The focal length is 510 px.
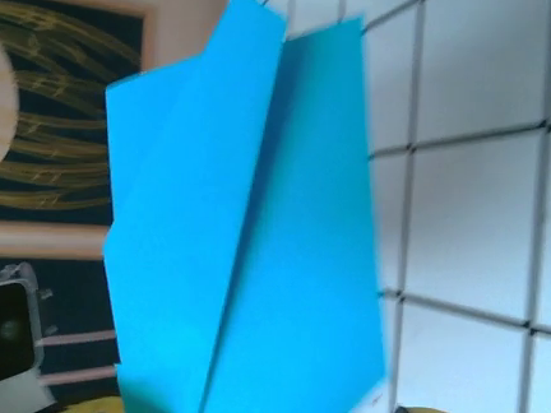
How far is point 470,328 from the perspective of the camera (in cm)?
28.9

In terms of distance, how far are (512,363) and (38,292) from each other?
1.950 ft

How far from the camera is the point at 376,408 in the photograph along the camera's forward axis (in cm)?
35.8

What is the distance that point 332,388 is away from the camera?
14.4 cm

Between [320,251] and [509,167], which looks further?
[509,167]

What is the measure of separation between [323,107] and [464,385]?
0.22 meters

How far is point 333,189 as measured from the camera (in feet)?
0.46

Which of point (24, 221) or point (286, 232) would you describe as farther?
point (24, 221)

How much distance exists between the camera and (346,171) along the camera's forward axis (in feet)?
0.46

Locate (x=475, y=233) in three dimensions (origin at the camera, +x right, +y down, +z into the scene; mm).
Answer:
(113, 16, 293)

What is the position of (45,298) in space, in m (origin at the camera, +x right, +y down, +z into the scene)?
(-0.315, 0.126, 0.659)

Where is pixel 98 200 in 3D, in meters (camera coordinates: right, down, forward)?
(-0.247, -0.008, 0.691)

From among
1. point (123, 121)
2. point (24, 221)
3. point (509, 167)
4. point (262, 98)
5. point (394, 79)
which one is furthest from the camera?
point (24, 221)

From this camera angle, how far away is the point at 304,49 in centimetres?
14.3

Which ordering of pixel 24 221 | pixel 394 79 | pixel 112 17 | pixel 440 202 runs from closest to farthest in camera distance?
1. pixel 440 202
2. pixel 394 79
3. pixel 24 221
4. pixel 112 17

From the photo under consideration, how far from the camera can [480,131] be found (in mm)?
297

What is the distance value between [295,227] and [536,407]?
185 mm

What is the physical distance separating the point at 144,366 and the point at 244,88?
0.10 metres

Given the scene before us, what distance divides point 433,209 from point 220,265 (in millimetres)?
210

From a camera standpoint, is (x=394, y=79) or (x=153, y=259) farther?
(x=394, y=79)

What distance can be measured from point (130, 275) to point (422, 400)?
232 mm

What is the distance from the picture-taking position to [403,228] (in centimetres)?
34.9

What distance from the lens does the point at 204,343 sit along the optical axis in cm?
15.5
